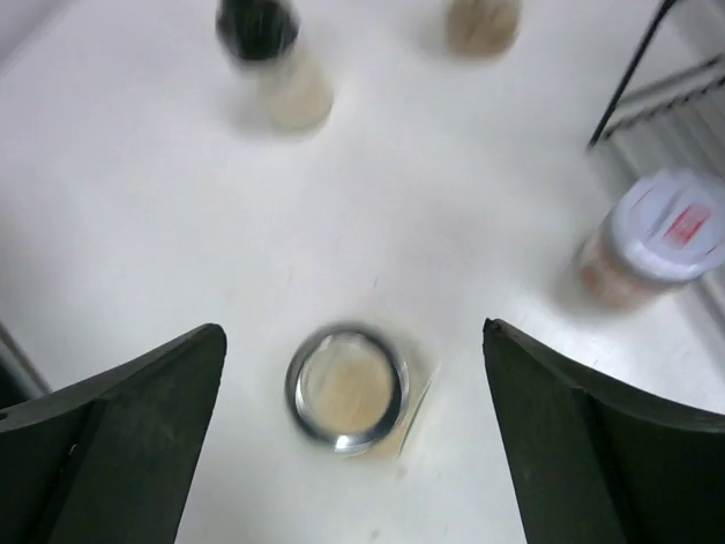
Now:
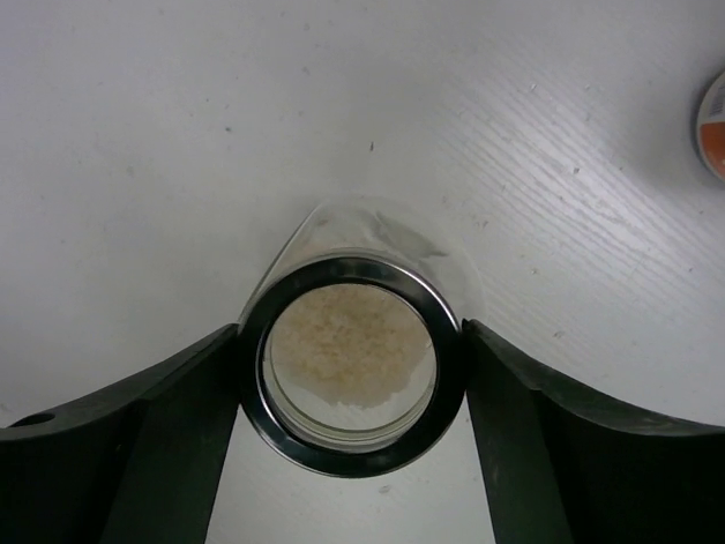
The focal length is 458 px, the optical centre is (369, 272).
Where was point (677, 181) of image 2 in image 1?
[577, 306]
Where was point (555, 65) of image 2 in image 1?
[491, 237]
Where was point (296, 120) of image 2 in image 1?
[334, 266]
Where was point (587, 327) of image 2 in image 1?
hidden
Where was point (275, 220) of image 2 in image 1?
[315, 325]
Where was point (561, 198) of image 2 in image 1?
[500, 315]
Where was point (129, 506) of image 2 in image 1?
on the gripper
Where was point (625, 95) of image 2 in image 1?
[536, 254]
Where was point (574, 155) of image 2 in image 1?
[506, 289]
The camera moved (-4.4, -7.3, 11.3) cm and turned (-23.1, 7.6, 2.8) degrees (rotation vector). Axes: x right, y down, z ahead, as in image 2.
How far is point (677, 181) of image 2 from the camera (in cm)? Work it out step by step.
In image 1: (577, 306)
Lens distortion: small
With the camera's turn undone = (577, 306) rotated by (23.1, -7.6, -2.8) degrees = (513, 109)
Disparity in x = 513 − 677 = -164 px
Pixels from centre = 513 − 369 = 144 px
Depth = (focal length × move right − pixels from centre × move ahead) ÷ disparity = (458 × (-4.4) − 144 × 11.3) ÷ (-164) = (-2015.2 − 1627.2) ÷ (-164) = -3642.4 ÷ (-164) = 22.2 cm
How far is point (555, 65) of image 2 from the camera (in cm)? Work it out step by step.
In image 1: (491, 237)
Lens distortion: small
With the camera's turn undone = (491, 237) rotated by (23.1, -7.6, -2.8) degrees = (431, 32)
Disparity in x = 431 − 555 = -124 px
Pixels from centre = 431 − 369 = 62 px
Depth = (focal length × move right − pixels from centre × move ahead) ÷ disparity = (458 × (-4.4) − 62 × 11.3) ÷ (-124) = (-2015.2 − 700.6) ÷ (-124) = -2715.8 ÷ (-124) = 21.9 cm
